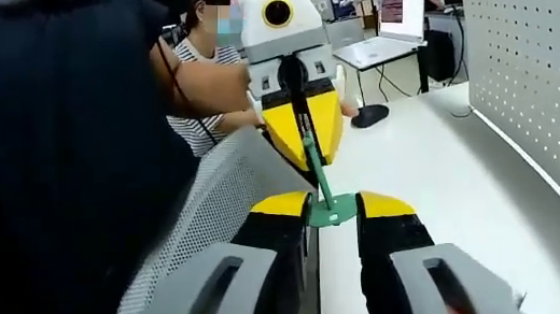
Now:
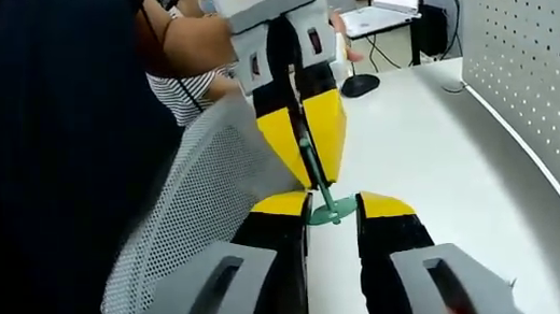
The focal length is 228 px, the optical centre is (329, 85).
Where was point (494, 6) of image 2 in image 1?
[496, 30]
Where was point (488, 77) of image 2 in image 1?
[494, 100]
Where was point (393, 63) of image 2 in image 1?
[402, 92]
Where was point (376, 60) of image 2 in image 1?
[385, 90]
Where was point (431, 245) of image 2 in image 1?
on the gripper
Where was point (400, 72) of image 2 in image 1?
[409, 100]
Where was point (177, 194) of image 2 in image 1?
[193, 220]
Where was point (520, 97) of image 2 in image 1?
[526, 116]
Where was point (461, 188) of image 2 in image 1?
[470, 210]
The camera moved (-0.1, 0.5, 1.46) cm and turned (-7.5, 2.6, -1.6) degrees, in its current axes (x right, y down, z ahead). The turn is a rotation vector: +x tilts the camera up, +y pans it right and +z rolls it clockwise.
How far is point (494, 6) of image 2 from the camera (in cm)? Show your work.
In image 1: (496, 30)
Lens distortion: too large to triangulate
Depth ≈ 30.7 cm
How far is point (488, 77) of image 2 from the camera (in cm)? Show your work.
In image 1: (494, 100)
Lens distortion: too large to triangulate
Depth ≈ 37.7 cm
